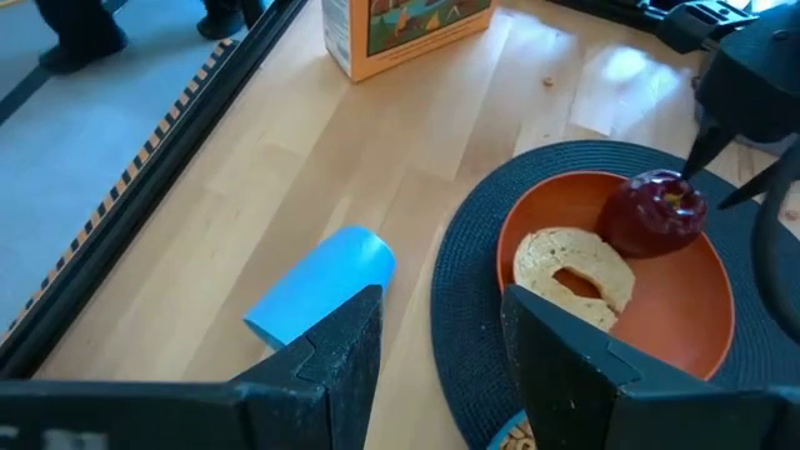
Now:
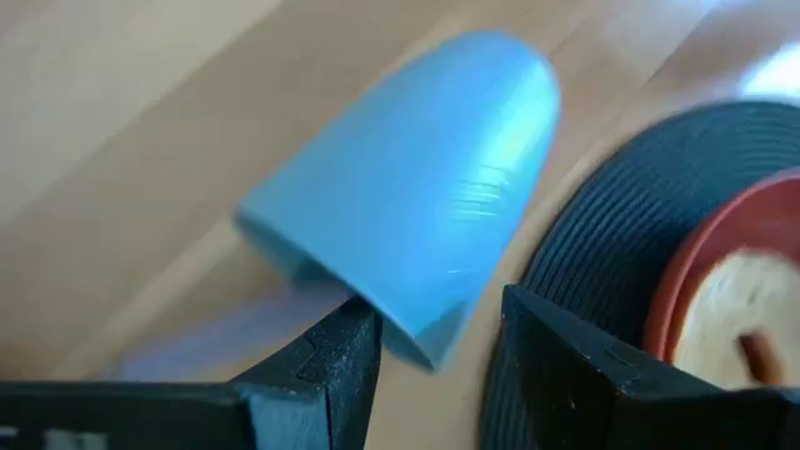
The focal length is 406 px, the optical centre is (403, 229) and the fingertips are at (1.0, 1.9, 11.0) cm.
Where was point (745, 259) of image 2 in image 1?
[535, 234]
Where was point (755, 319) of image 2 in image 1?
[560, 263]
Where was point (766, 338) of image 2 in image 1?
[570, 270]
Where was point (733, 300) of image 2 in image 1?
[540, 256]
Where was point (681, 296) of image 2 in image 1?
[507, 266]
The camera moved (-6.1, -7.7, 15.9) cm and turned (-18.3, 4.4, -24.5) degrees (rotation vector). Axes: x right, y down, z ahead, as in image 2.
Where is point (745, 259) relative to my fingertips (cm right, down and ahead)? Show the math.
Match in image 1: (535, 234)
Lens distortion: small
Corrected for the turn = (535, 234) rotated by (18.3, -4.4, 24.5) degrees = (519, 155)
Parallax in x = 519 - 745 = -226 px
Pixels from centre = 519 - 403 = 116 px
Depth = (focal length × move right - pixels from centre × move ahead) / parallax = (406 × (-6.1) - 116 × 15.9) / (-226) = (-2476.6 - 1844.4) / (-226) = -4321 / (-226) = 19.1 cm
Right of the camera ≈ 16.3 cm
Down from the camera ≈ 1.4 cm
Offset = (right, down, depth) - fingertips = (16.3, 1.4, 19.1) - (1.0, 1.9, 11.0) = (15.3, -0.5, 8.1) cm
If I closed now, would that point be between the fingertips? no
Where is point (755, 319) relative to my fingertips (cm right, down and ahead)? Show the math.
Match in image 1: (560, 263)
Lens distortion: small
Corrected for the turn = (560, 263) rotated by (18.3, -4.4, 24.5) degrees = (526, 191)
Parallax in x = 526 - 755 = -229 px
Pixels from centre = 526 - 403 = 123 px
Depth = (focal length × move right - pixels from centre × move ahead) / parallax = (406 × (-6.1) - 123 × 15.9) / (-229) = (-2476.6 - 1955.7) / (-229) = -4432.3 / (-229) = 19.4 cm
Right of the camera ≈ 17.1 cm
Down from the camera ≈ 4.4 cm
Offset = (right, down, depth) - fingertips = (17.1, 4.4, 19.4) - (1.0, 1.9, 11.0) = (16.1, 2.5, 8.4) cm
If I closed now, would that point be between the fingertips? no
